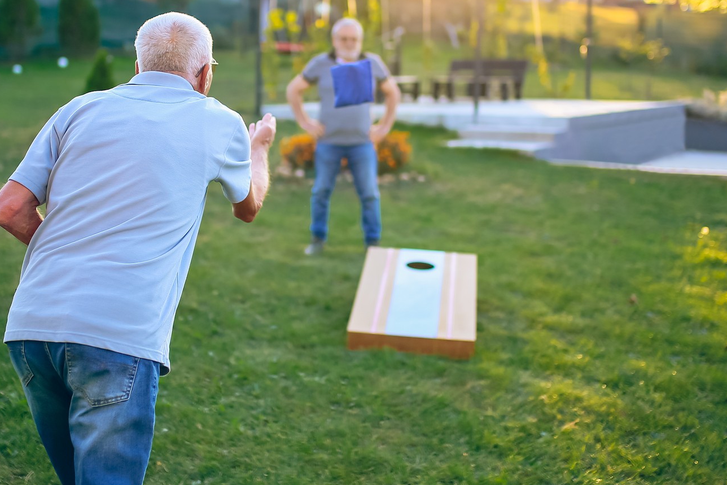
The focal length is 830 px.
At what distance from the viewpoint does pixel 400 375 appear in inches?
186

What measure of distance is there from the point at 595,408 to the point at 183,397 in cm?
215

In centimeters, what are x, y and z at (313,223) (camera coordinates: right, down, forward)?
(-42, -16, 706)

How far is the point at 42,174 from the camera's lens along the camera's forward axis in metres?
2.35

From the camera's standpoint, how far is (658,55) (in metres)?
22.1

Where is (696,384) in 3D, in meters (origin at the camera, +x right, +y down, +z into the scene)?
(1.88, 0.80, 4.60)

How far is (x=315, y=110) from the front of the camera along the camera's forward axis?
14.1 metres

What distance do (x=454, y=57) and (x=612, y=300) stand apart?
1951cm

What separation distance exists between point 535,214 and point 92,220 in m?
6.94

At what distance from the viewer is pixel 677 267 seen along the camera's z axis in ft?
22.2

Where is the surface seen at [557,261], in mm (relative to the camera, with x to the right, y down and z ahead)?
(1644, 163, 6972)

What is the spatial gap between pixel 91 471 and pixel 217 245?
205 inches

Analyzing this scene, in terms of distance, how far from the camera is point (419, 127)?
1378 cm

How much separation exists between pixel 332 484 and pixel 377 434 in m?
0.50

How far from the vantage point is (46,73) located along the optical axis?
64.1 feet

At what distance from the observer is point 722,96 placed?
1633 cm

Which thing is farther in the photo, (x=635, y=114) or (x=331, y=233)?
(x=635, y=114)

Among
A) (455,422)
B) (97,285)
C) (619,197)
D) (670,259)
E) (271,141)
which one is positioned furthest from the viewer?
(619,197)

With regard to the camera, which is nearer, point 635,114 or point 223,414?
point 223,414

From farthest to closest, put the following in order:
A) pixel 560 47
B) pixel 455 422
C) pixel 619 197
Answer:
1. pixel 560 47
2. pixel 619 197
3. pixel 455 422

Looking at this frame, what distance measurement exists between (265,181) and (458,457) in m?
1.77

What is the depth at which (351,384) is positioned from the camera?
4.59 metres

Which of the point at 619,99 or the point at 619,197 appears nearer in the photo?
the point at 619,197
